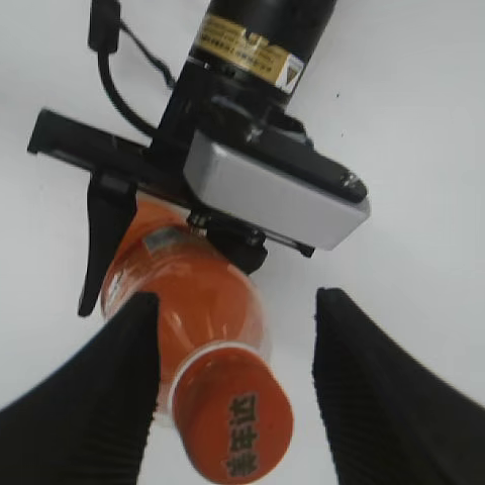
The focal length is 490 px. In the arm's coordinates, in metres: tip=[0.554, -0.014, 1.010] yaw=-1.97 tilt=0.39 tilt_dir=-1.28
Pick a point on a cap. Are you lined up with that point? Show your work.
Cap: pixel (232, 413)
Going straight down, the gripper lands at: (149, 225)
Gap right in the image ≈ -0.005 m (measured parallel to the ground, though from here the point appears right of the landing spot)
Gap up in the image ≈ -0.015 m
Image right, in the arm's axes = (cos(yaw), sin(yaw)) = (cos(-1.97), sin(-1.97)) = (-0.389, -0.921)
Image up, in the arm's axes = (-sin(yaw), cos(yaw)) = (0.921, -0.389)
Move = gap right × image right + gap up × image up = -0.005 × (-0.389, -0.921) + (-0.015) × (0.921, -0.389) = (-0.012, 0.010) m
Goal = tip + move = (0.554, -0.014) + (-0.012, 0.010) = (0.542, -0.004) m
Length of the move = √((-0.012)² + 0.010²) = 0.016 m
Lined up (within 0.02 m)? 0.016 < 0.02, so yes
